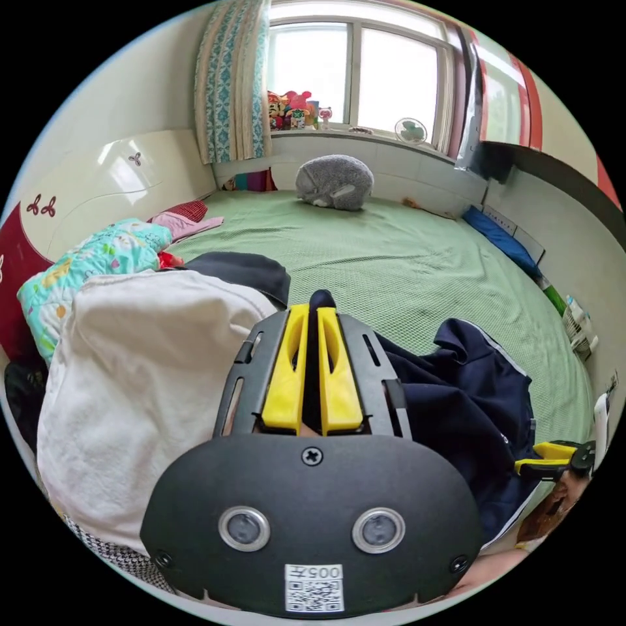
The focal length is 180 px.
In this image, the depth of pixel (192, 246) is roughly 60.7 cm.
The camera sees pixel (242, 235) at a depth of 65.5 cm.
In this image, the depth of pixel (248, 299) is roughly 15.9 cm.
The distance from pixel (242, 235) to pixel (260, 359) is 71.9 cm.
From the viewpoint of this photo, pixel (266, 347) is 9.0 cm away.
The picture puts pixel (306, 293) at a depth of 42.4 cm.
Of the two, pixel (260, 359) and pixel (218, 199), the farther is pixel (218, 199).
